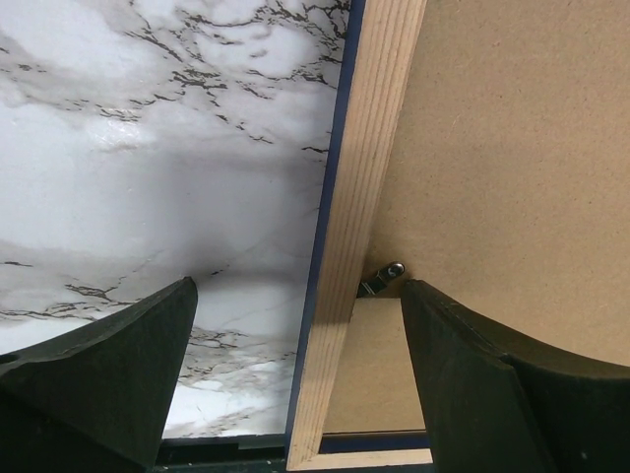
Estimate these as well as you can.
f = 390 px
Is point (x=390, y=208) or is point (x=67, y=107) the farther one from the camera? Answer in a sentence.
Seen from the camera, of point (x=390, y=208) and point (x=67, y=107) the further one is point (x=390, y=208).

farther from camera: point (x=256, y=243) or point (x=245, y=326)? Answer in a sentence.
Between point (x=256, y=243) and point (x=245, y=326), the greater distance from the camera belongs to point (x=245, y=326).

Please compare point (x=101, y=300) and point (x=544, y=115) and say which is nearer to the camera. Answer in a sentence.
For point (x=101, y=300) versus point (x=544, y=115), closer to the camera is point (x=544, y=115).

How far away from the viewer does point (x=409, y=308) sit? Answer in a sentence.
The camera's distance to point (x=409, y=308) comes out to 0.141 metres.

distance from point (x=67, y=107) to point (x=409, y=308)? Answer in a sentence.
A straight line from point (x=67, y=107) to point (x=409, y=308) would be 0.128 metres long.

